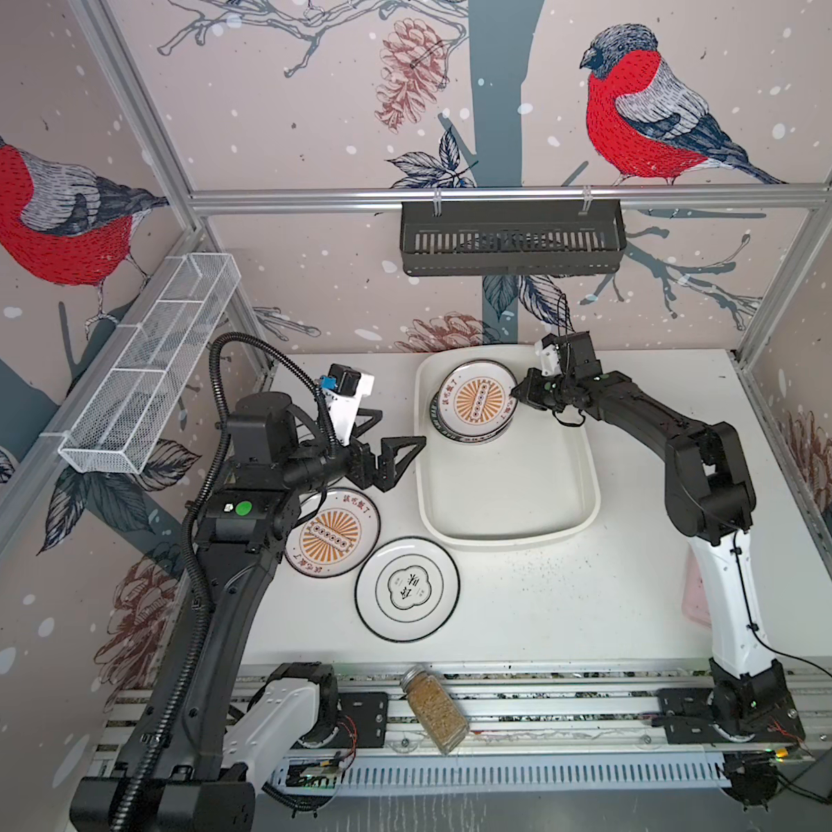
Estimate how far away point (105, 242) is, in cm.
77.8
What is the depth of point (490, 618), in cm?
84.6
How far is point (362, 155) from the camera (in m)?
0.92
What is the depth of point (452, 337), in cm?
123.8
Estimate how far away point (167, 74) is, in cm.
80.2
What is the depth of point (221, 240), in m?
1.03
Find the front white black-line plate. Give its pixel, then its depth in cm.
(408, 588), 87.1 cm
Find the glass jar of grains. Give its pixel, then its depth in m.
(446, 724), 0.701 m
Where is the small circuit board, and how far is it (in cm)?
(301, 775), 71.9 cm
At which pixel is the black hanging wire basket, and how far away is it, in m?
(586, 235), 0.961 m
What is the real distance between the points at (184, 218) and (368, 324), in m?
0.42
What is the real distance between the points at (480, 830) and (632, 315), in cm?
100.4
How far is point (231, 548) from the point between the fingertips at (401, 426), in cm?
27.9
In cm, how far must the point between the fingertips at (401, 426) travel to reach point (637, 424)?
33.2
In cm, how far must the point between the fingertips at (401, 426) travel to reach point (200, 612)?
33.2
